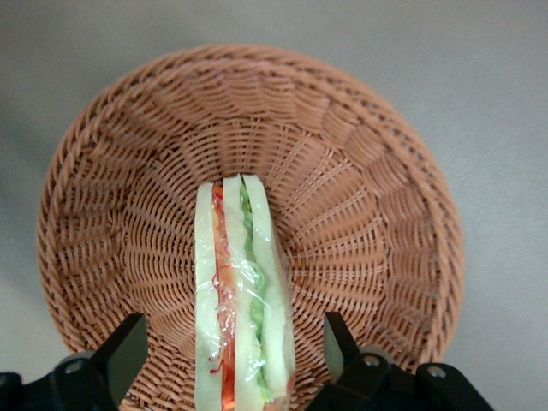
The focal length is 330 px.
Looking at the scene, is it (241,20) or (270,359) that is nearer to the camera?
(270,359)

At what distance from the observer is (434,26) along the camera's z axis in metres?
0.22

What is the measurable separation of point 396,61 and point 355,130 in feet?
0.22

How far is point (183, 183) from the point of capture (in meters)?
0.26

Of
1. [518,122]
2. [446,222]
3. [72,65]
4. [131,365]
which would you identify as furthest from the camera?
[72,65]

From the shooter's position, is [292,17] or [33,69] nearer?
[292,17]

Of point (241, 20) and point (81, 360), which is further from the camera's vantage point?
point (241, 20)

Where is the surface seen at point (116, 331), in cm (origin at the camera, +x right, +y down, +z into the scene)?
(-6.2, 4.7, 12.8)

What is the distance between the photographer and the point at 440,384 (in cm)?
9.4

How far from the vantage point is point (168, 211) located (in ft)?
0.87

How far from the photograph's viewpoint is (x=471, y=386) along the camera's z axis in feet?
0.31

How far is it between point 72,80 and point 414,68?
0.872 ft

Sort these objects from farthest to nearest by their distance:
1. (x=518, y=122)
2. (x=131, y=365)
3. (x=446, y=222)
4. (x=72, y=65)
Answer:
(x=72, y=65)
(x=518, y=122)
(x=446, y=222)
(x=131, y=365)

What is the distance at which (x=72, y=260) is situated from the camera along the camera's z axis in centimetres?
25.1

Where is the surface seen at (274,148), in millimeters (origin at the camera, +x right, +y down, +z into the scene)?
(-1, -45, 242)

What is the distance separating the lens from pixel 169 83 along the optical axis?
20.6 centimetres

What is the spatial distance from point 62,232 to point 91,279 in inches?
1.79

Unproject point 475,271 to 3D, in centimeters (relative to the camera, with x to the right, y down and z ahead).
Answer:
(15.0, 4.6, 24.9)

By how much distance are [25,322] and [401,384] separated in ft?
1.22

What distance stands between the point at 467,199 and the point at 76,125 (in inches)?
10.81

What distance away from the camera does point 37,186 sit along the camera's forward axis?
296mm

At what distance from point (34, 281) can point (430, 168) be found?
0.36 m

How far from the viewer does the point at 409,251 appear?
225mm
